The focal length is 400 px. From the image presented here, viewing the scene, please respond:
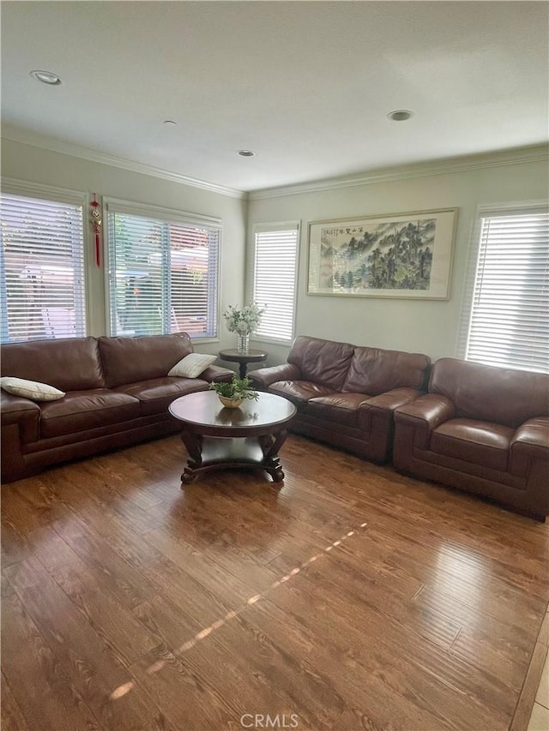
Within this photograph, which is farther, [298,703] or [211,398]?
[211,398]

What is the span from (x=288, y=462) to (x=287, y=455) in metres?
0.15

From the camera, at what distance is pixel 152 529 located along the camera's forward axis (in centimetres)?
246

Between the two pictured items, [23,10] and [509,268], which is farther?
[509,268]

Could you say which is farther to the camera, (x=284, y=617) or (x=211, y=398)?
(x=211, y=398)

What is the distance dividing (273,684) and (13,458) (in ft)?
7.78

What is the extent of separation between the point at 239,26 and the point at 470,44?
1.15 m

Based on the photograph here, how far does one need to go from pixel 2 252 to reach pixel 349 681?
3.98m

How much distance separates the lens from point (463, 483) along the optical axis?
301cm

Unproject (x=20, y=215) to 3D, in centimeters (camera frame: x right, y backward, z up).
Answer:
(-228, -358, 135)

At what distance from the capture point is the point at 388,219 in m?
4.23

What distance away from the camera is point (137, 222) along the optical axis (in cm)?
443

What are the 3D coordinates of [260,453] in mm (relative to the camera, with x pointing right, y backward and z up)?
(-121, -3416, -758)

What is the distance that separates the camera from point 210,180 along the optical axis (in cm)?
486

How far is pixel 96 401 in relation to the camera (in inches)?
133

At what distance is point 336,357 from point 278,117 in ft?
8.03

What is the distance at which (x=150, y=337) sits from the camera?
4496 millimetres

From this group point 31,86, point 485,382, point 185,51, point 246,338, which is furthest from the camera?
point 246,338

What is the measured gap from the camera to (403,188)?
4121 millimetres

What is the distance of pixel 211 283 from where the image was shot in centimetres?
534

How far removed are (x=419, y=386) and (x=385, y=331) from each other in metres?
0.77

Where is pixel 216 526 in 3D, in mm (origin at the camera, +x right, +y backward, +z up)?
(-365, -2510, -1016)

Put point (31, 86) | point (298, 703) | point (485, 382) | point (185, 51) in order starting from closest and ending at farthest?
point (298, 703) < point (185, 51) < point (31, 86) < point (485, 382)
